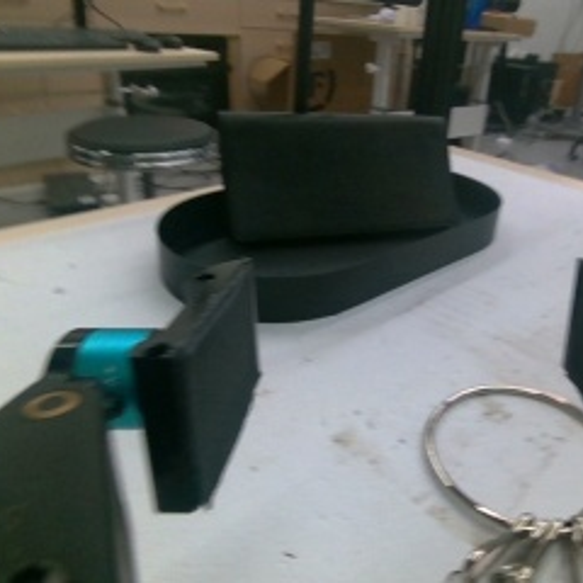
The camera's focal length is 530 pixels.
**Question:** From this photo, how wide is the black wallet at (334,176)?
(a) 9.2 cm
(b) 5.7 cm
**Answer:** a

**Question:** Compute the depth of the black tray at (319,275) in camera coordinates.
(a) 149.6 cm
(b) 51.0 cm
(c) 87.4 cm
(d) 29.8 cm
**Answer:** d

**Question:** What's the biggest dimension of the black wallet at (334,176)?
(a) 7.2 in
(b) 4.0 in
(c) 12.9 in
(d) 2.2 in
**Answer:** a

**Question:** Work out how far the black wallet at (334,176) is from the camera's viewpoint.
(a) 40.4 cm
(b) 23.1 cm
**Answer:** a

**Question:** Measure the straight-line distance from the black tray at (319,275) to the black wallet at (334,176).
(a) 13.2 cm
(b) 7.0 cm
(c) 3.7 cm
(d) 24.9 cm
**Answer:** a

